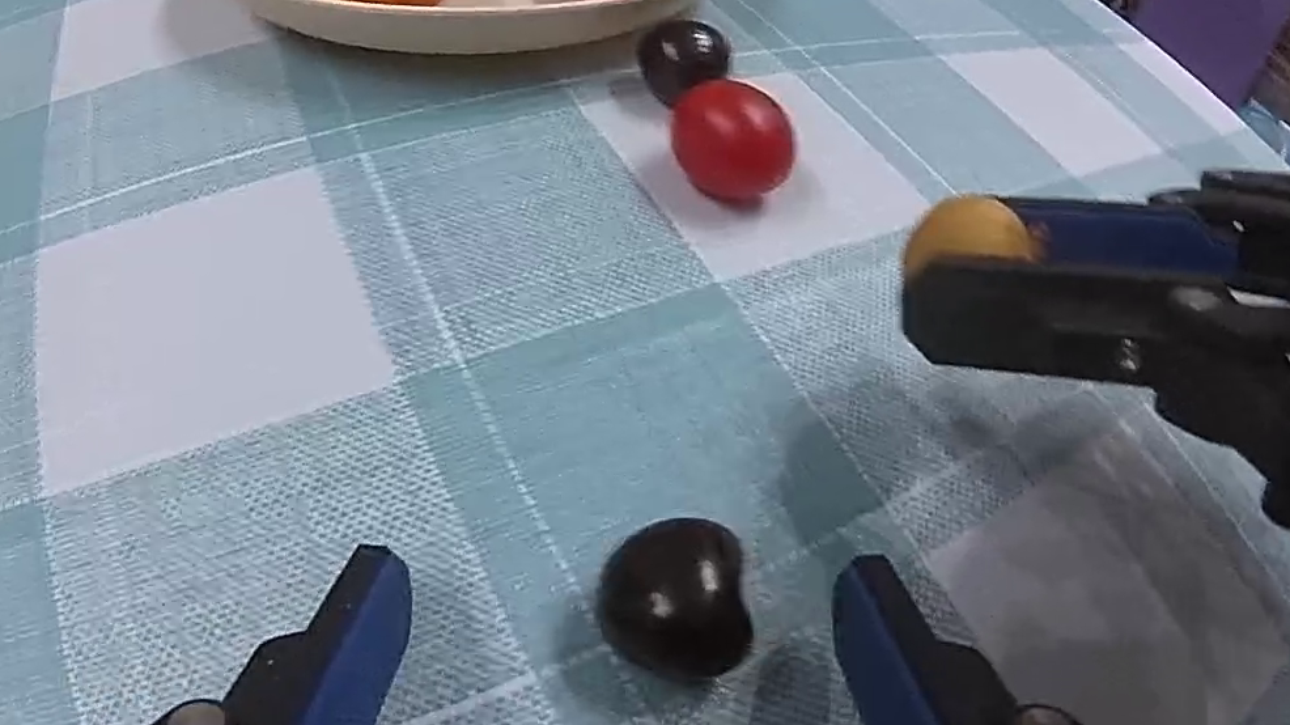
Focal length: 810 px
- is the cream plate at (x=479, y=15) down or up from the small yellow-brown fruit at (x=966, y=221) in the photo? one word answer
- Up.
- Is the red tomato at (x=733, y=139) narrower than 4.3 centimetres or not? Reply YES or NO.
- YES.
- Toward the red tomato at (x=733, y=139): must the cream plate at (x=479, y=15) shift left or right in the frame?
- Right.
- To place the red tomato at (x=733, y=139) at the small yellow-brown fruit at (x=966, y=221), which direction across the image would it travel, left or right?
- Right.
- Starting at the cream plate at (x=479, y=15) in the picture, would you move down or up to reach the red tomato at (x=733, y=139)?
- Down.
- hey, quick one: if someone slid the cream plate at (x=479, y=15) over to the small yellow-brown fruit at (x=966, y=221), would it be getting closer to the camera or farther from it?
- Closer.
